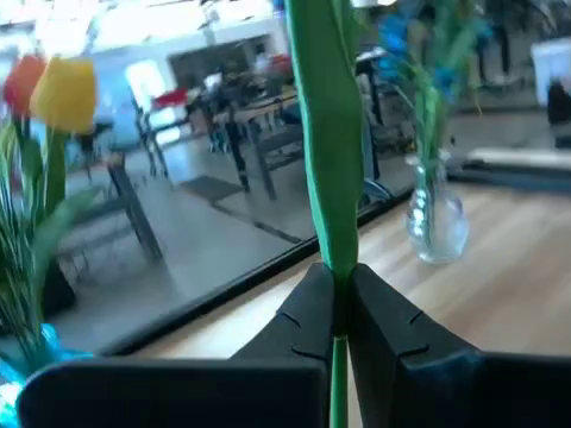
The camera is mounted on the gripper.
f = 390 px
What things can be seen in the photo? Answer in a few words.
Gripper, green stem and leaf, flowers, vases, wooden table, background furniture
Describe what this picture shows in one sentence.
A black gripper holds a green stem with a long leaf over a wooden surface, with flowers in vases on either side and a blurry workspace behind.
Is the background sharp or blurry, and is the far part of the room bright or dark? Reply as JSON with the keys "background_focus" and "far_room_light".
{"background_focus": "blurry", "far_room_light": "bright"}
Length of the straight line joining the spot at (219, 269) and the stem seen at (326, 155)? Answer in cm. Digits only.
271.3
How much distance separates the camera from the spot at (264, 221)? Answer in cm. Digits only.
334.2
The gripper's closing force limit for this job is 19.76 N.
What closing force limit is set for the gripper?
The gripper's closing force limit is 19.76 N.
Estimate depth: the stem seen at (326, 155). Answer in cm. Digits only.
9.3
